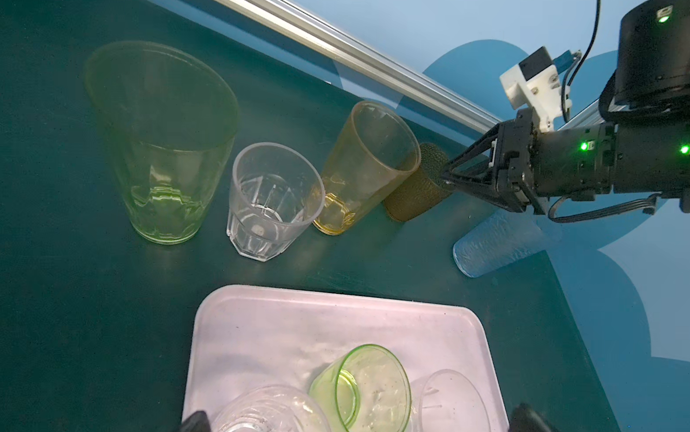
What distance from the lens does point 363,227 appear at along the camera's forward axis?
15.86 inches

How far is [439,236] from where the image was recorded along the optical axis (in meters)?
0.473

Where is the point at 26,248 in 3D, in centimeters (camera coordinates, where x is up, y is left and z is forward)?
(-2.3, 23.7, 23.2)

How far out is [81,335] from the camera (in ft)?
0.730

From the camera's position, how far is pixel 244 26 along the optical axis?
0.442m

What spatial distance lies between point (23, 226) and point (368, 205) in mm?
281

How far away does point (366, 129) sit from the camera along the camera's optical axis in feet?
1.010

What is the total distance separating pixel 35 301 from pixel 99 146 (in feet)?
0.450

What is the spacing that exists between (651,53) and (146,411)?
429 mm

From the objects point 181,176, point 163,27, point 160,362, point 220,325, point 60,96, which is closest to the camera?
point 181,176

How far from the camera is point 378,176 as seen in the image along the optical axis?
0.274m

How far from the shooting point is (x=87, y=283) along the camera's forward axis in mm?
239

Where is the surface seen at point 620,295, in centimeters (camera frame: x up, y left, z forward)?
(-14.3, -53.1, 53.2)

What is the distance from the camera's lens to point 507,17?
470 mm

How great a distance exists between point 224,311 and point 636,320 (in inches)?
27.49

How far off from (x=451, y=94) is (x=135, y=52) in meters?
0.487

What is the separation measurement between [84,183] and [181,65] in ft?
0.485

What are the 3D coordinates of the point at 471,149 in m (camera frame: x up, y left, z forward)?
(0.063, -0.134, 0.310)

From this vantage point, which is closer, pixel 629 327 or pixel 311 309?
pixel 311 309

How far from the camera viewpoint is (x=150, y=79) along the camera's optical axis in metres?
0.207

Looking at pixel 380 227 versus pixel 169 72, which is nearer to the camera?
pixel 169 72

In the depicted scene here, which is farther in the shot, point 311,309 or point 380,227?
point 380,227

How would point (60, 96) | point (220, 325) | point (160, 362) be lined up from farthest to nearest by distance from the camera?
point (60, 96), point (220, 325), point (160, 362)
